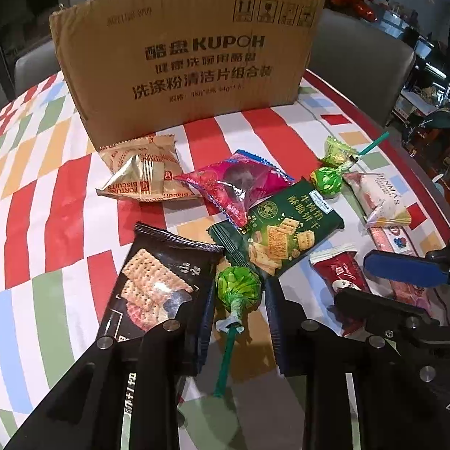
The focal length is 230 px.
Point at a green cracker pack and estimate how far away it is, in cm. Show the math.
Position in the image: (292, 221)
Edges: (258, 204), (299, 259)
Span in the image = sqrt((299 - 258)^2 + (259 - 204)^2) = 69 px
True span: about 4.7 cm
Distance = focal length * true span / span in the image = 230 * 4.7 / 69 = 15.7 cm
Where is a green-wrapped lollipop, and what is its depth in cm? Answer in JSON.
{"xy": [237, 284], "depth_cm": 11.8}
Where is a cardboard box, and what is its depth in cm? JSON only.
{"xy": [156, 56], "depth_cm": 12.8}
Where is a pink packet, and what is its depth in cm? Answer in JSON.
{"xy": [233, 183], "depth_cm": 14.2}
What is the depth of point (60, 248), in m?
0.14
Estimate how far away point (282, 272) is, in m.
0.14
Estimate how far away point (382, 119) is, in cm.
48.7
